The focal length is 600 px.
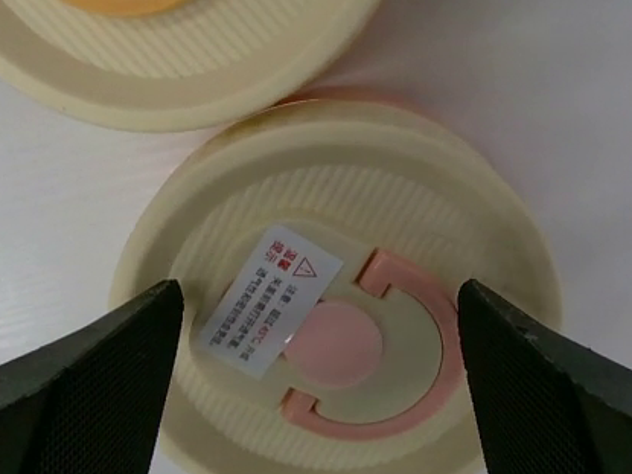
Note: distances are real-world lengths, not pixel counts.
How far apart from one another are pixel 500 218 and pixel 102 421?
0.318ft

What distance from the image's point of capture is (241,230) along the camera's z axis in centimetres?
14.3

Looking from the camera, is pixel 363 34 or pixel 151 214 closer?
pixel 151 214

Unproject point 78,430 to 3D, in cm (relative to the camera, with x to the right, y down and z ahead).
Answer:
(-3.5, 2.9, 9.1)

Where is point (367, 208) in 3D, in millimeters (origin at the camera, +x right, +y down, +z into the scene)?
(12, -7, 143)

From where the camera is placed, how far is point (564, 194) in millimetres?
201

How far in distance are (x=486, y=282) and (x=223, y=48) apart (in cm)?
8.5

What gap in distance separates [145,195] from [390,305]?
0.347 feet

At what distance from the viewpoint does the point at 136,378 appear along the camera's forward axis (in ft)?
0.385

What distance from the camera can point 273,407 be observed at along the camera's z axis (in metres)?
0.160

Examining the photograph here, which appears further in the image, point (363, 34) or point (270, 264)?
point (363, 34)

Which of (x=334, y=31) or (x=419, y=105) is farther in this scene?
(x=419, y=105)

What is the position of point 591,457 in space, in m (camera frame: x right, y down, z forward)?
(0.035, 0.028, 0.077)

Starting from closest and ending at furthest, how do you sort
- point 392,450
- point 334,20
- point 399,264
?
point 334,20 → point 399,264 → point 392,450

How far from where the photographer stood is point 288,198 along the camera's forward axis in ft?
0.465

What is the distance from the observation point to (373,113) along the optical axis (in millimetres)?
142

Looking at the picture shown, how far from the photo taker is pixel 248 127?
0.138 metres

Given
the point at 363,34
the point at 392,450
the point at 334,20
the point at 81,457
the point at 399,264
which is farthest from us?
the point at 363,34

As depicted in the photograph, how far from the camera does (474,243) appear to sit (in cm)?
14.6

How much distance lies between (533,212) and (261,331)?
0.109m

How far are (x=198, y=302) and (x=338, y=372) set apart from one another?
0.130ft

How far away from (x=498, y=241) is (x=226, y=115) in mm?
72

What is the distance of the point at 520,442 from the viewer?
0.342 ft
